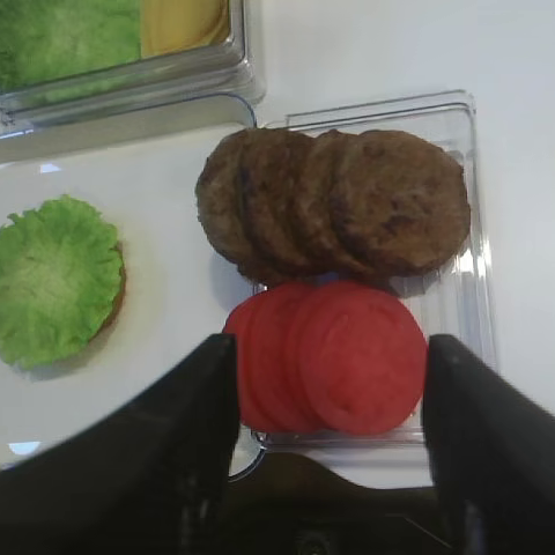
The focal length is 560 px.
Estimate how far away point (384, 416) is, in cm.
31.1
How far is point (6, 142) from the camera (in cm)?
42.9
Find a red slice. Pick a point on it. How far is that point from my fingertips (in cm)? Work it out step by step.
Where the fingertips would meet: at (330, 375), depth ≈ 12.2 cm
Red slice: at (364, 346), depth ≈ 31.5 cm
Forward = object depth - fingertip depth = 31.5 - 12.2 = 19.3 cm
Right of the fingertips ≈ 1.8 cm
Down from the fingertips ≈ 2.3 cm
Straight-line distance = √(forward² + right² + down²) = √(19.3² + 1.8² + 2.3²) = 19.5 cm
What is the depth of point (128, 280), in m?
0.40
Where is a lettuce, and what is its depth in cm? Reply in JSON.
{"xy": [45, 289], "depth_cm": 38.6}
